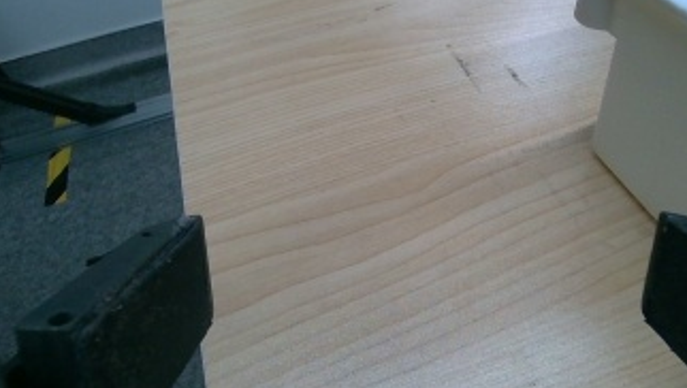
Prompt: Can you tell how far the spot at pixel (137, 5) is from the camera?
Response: Roughly 130.8cm.

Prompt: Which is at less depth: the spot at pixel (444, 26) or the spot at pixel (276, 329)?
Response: The spot at pixel (276, 329).

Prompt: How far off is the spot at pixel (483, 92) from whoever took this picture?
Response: Roughly 22.4cm.

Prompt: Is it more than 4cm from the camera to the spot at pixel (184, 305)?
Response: Yes.

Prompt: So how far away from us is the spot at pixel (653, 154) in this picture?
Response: Roughly 15.5cm.

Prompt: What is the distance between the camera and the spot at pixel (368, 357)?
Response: Roughly 15.3cm.

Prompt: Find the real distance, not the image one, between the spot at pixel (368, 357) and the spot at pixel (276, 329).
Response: Roughly 3.4cm.

